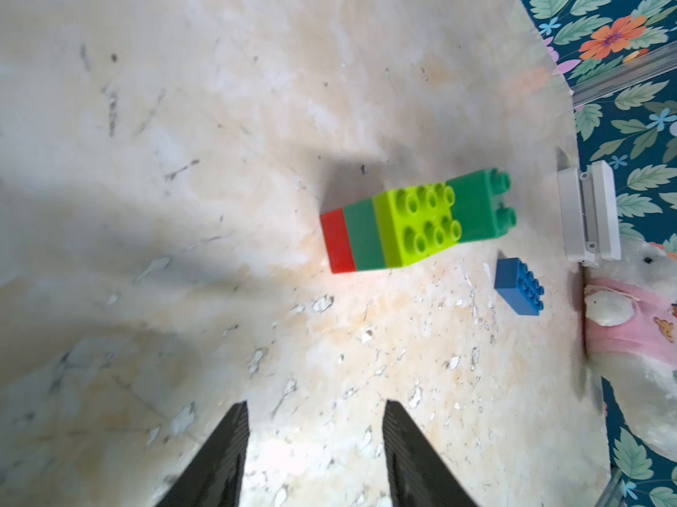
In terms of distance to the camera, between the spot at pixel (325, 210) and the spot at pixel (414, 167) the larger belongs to the spot at pixel (414, 167).
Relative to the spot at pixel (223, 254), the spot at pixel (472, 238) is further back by 3 cm.
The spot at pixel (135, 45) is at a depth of 11 cm.
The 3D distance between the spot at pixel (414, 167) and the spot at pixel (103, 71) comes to 19 cm.
